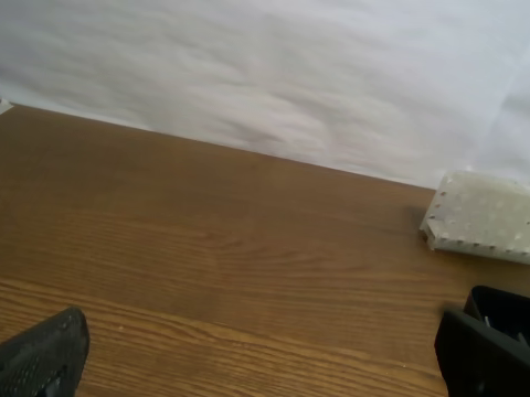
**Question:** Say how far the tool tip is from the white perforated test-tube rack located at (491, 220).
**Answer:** approximately 0.449 m

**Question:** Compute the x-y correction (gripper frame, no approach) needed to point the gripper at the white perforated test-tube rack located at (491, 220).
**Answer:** right 0.267 m and down 0.146 m

